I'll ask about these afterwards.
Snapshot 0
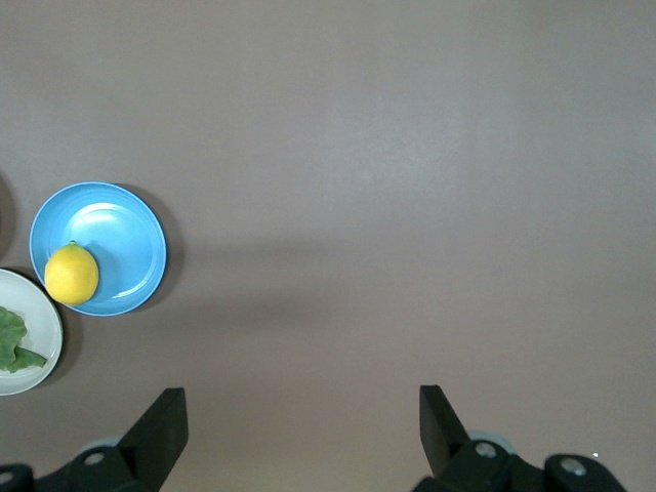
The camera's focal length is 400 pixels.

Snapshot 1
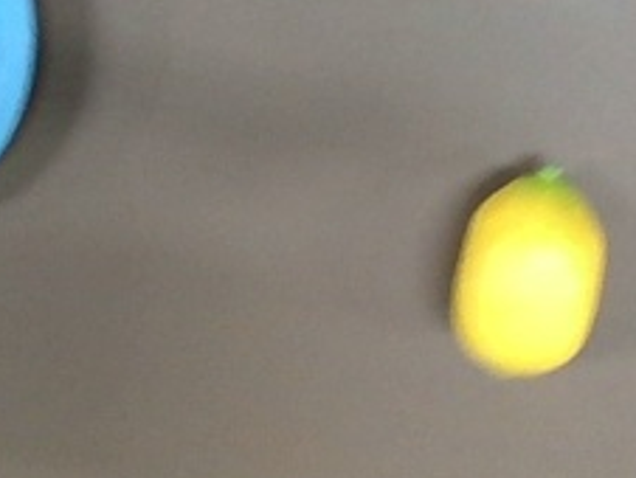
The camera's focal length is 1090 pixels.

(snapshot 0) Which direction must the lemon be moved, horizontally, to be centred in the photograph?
right
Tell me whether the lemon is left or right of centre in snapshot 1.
right
